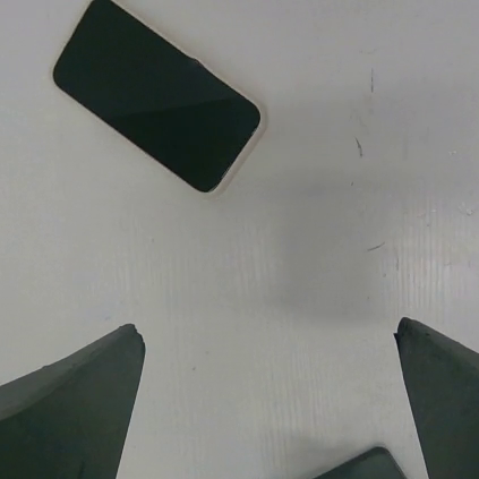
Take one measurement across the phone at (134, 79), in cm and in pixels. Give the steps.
Real span: about 15.1 cm
Opposite edges: (73, 34), (241, 157)
Span in pixels = sqrt((241 - 73)^2 + (157 - 34)^2) = 208 px
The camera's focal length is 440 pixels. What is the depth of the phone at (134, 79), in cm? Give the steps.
Distance from the camera = focal length * real span / span in pixels = 440 * 15.1 / 208 = 31.9 cm
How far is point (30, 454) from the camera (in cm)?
8.1
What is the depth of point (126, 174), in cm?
32.6
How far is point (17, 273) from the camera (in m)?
0.35
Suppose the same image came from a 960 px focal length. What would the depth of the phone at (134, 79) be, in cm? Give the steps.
Distance from the camera = focal length * real span / span in pixels = 960 * 15.1 / 208 = 69.7 cm
